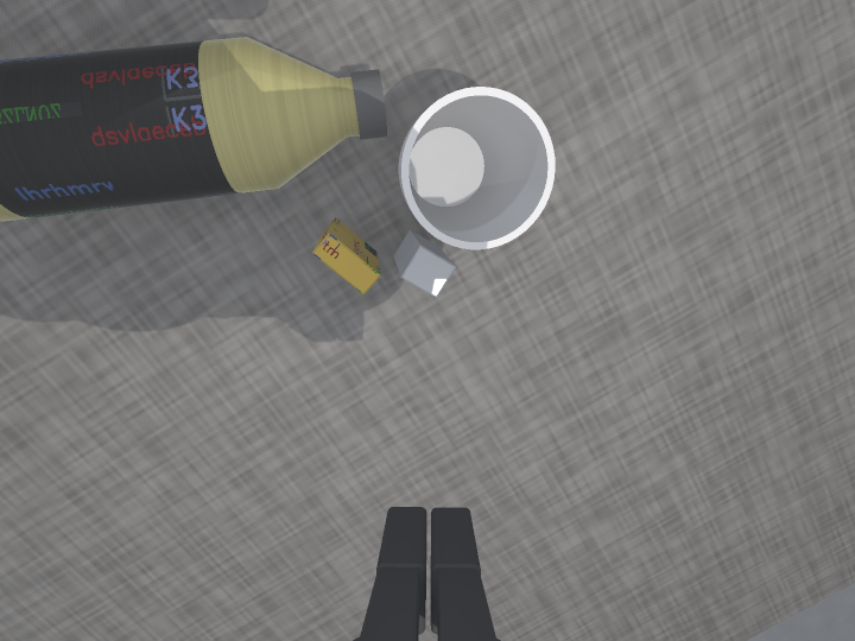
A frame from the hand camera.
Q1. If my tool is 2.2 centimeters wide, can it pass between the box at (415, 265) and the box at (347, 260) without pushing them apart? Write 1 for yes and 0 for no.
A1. 0

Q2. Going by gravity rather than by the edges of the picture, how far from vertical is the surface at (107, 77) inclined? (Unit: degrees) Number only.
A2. 56

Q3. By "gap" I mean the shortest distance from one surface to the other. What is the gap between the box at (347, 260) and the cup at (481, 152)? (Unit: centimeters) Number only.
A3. 3.0

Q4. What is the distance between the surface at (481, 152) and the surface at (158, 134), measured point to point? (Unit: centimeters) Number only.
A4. 16.2

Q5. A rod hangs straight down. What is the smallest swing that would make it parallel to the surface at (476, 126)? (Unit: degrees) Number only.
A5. 7

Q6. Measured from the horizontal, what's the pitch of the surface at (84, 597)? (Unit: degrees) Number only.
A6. 0

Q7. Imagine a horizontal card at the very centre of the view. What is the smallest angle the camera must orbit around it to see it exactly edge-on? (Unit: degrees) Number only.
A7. 72

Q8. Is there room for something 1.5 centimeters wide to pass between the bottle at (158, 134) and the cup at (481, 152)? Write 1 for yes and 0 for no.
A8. 0

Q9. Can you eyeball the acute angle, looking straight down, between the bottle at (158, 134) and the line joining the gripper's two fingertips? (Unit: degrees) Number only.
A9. 7

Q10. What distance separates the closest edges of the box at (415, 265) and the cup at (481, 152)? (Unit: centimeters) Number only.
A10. 0.9

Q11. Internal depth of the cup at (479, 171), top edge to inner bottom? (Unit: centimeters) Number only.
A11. 8.5

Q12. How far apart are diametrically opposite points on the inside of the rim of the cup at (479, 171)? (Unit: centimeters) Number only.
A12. 5.7

